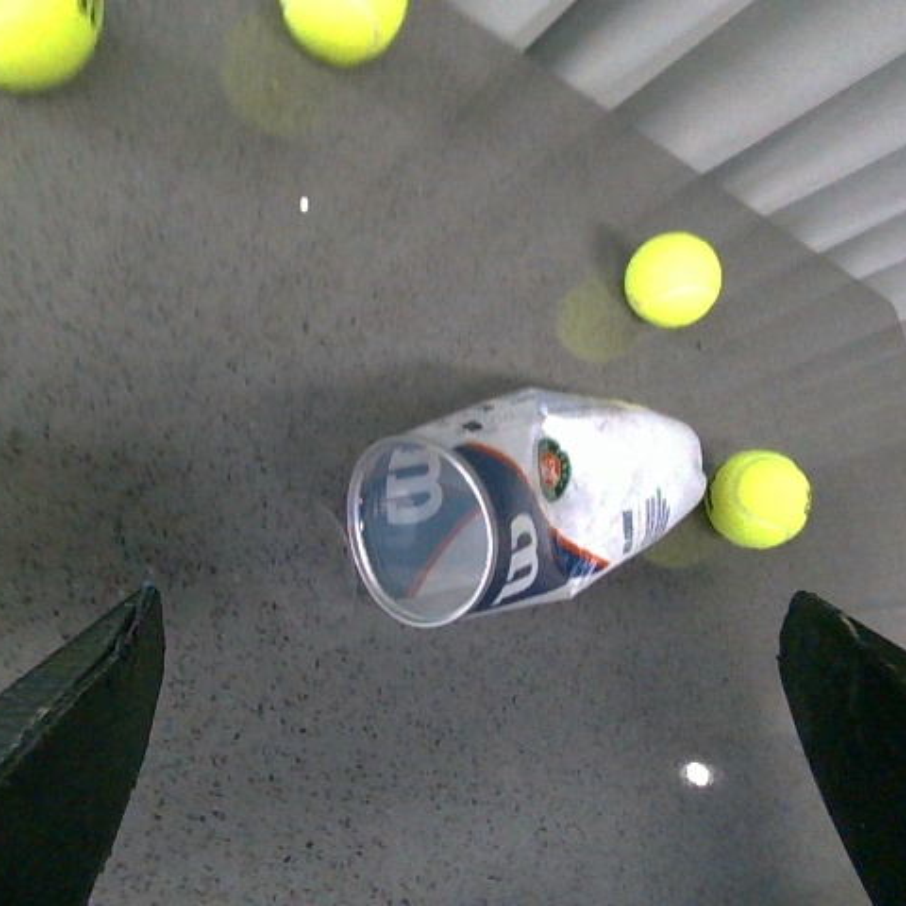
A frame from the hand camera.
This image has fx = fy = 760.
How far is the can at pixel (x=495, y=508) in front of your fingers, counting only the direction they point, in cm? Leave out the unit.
16.2
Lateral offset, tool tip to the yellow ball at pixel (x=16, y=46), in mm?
left 140
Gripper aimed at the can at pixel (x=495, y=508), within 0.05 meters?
no
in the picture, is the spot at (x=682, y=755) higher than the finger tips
no
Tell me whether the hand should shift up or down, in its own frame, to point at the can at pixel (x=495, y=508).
down
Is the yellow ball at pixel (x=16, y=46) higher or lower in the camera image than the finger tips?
higher
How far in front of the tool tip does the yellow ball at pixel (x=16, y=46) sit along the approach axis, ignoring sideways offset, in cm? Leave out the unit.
21.8
